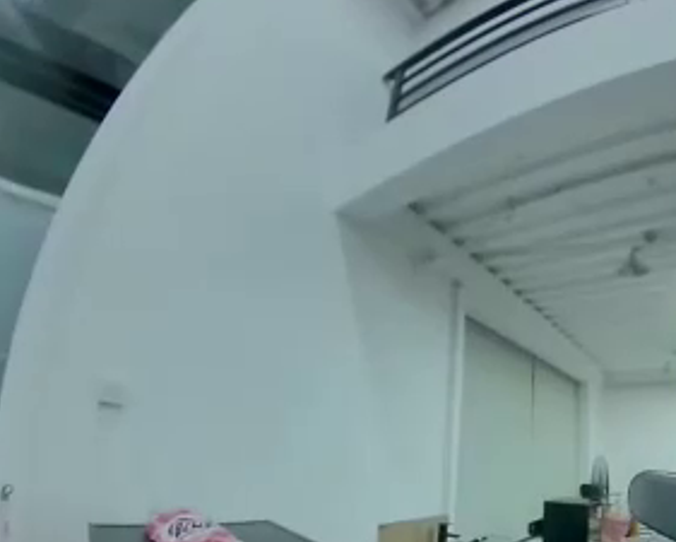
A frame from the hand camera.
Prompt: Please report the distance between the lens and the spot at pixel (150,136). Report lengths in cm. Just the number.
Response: 158.0

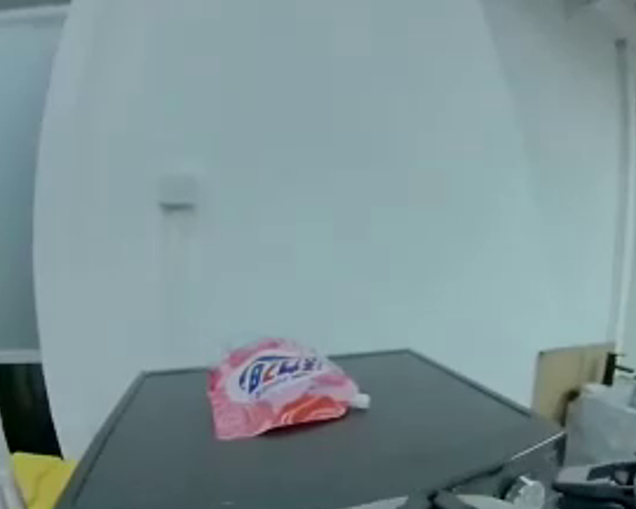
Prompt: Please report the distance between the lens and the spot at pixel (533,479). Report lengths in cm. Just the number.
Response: 31.0

